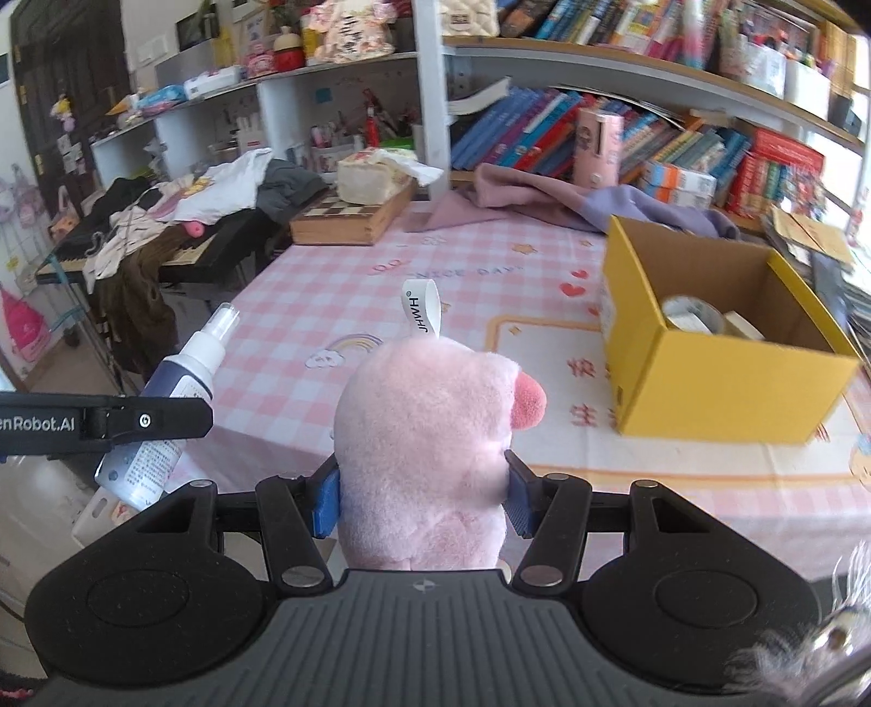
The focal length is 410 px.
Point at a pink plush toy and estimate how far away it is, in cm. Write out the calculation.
Position in the image: (428, 413)
Edges: (334, 432), (506, 486)
Apparent size = √((506 − 334)² + (486 − 432)²) = 180 px
Real size ≈ 5.3 cm
Distance = focal length × real size / apparent size = 410 × 5.3 / 180 = 12.1 cm
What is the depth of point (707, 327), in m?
0.389
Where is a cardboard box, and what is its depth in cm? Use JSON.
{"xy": [679, 384], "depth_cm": 26.6}
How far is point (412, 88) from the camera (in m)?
0.827
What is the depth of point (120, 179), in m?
0.704
